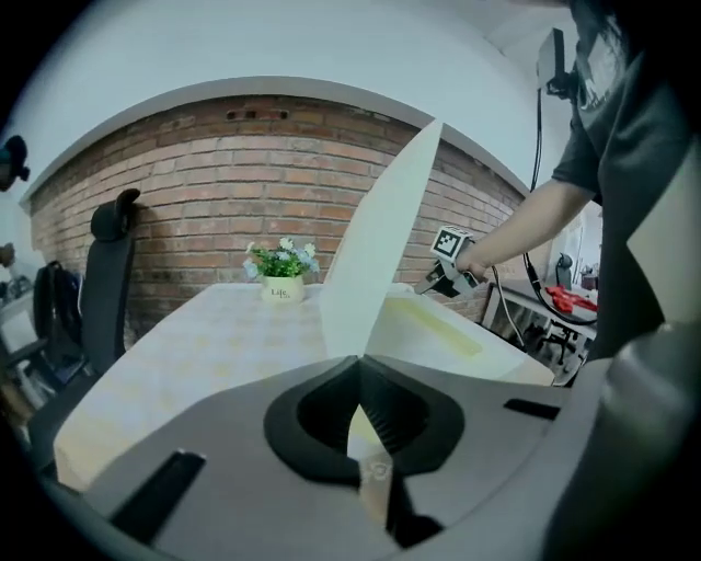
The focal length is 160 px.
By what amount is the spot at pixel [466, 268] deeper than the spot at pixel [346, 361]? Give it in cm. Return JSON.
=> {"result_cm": 22.8}
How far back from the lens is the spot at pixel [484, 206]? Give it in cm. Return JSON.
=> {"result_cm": 77.3}
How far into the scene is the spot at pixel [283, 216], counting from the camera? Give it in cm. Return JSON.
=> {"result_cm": 52.0}
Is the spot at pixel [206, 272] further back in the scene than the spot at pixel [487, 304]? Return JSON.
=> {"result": false}
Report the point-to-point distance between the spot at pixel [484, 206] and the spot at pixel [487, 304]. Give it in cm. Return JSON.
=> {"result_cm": 67.6}
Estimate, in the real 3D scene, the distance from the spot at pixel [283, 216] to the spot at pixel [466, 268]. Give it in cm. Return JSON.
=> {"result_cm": 55.9}
